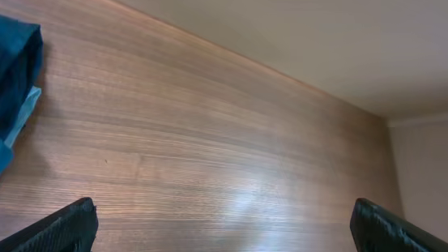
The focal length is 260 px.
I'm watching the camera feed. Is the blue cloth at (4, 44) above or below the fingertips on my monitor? above
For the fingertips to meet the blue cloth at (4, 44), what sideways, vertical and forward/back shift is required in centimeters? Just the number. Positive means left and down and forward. [27.0, -1.3, 25.4]
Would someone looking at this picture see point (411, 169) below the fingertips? no
